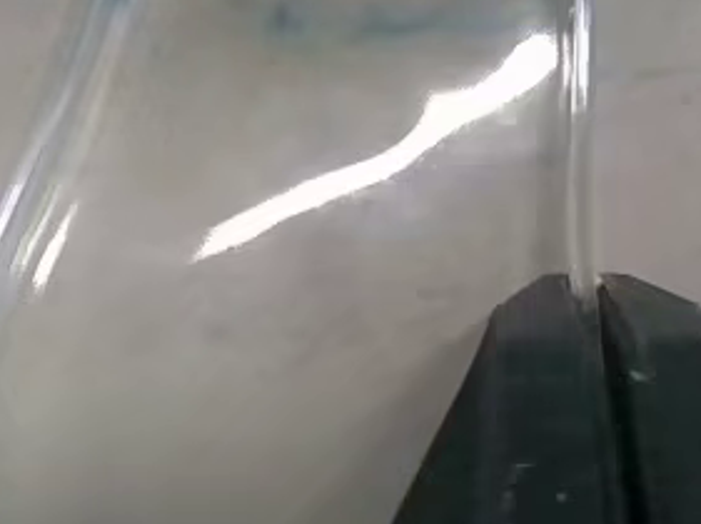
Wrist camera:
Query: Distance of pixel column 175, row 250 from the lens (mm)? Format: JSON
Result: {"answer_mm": 105}
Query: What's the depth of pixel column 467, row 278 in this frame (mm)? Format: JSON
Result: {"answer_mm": 100}
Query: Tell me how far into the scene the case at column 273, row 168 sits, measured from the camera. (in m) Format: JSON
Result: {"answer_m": 0.109}
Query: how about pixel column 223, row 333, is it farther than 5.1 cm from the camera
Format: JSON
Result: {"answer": true}
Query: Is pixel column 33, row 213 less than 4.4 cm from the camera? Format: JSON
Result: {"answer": false}
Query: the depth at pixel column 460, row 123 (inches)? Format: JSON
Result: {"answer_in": 4.3}
